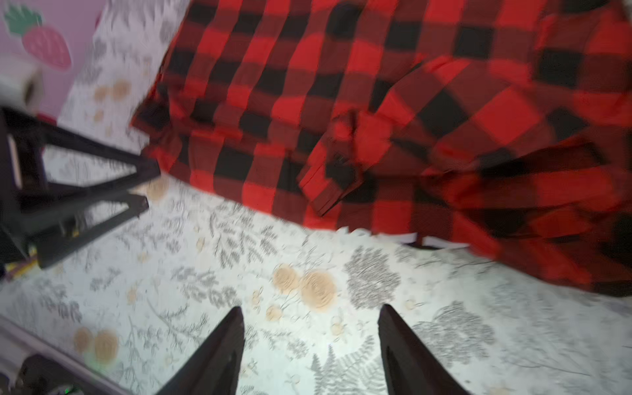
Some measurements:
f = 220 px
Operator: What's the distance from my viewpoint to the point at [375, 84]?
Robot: The point at [375, 84] sits about 10.3in away.
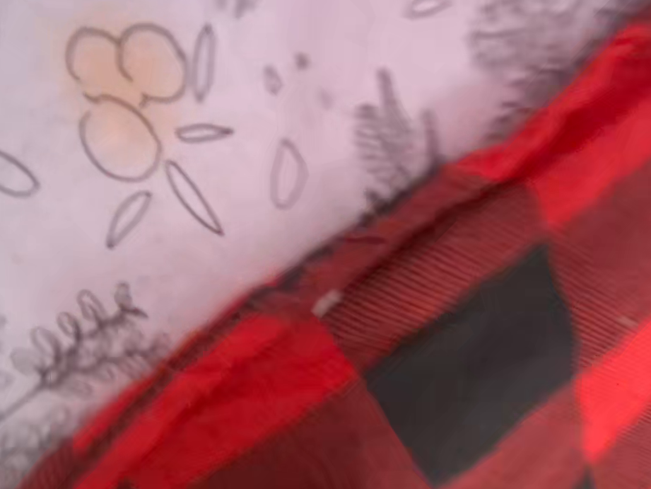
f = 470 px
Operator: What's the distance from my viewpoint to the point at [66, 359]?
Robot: The point at [66, 359] sits about 2.7in away.
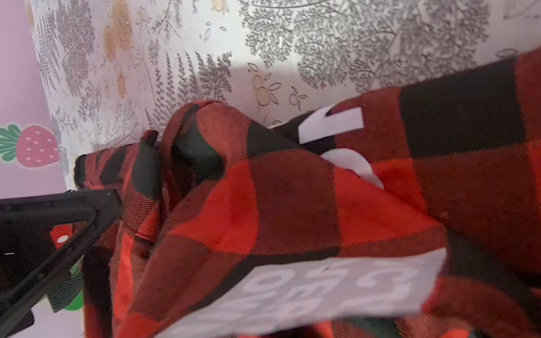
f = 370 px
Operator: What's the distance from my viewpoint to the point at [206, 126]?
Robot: The point at [206, 126] sits about 7.1in away.
